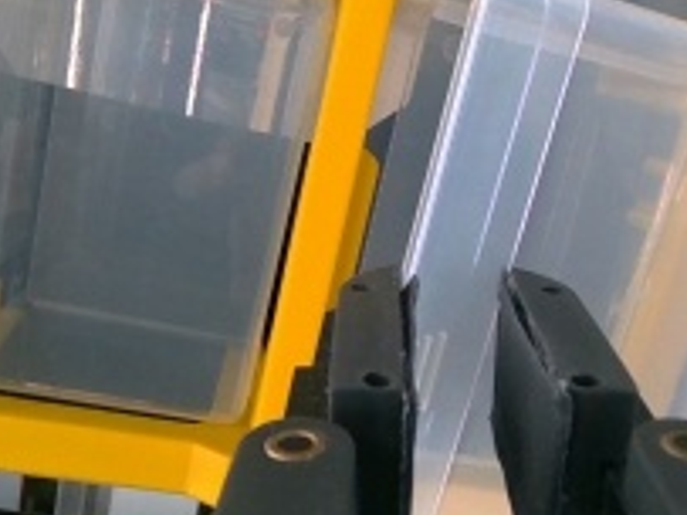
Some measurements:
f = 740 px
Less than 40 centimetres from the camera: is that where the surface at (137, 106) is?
yes
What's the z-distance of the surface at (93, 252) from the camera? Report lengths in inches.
~7.3 inches
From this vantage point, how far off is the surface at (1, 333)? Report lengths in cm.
~18.5 centimetres
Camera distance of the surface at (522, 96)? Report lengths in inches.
~3.4 inches
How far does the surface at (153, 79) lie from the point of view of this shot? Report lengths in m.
~0.178 metres
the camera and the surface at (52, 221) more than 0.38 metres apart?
no
